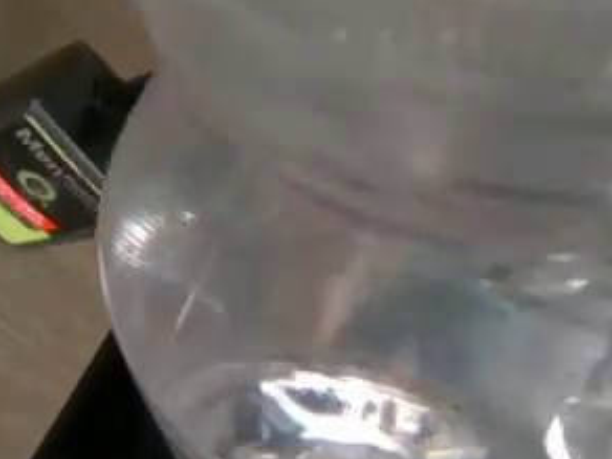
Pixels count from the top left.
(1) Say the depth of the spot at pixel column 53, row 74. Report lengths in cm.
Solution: About 23.2 cm.
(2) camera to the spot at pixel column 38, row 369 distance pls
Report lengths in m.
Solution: 0.317 m from the camera.
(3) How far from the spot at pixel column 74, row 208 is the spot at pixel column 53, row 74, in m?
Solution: I'd say 0.052 m.
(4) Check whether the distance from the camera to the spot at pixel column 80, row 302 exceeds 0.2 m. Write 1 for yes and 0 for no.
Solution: 1
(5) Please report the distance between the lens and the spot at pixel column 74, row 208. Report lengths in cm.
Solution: Its depth is about 26.1 cm.
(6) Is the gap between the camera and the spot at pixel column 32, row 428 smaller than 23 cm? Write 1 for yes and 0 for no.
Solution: 0
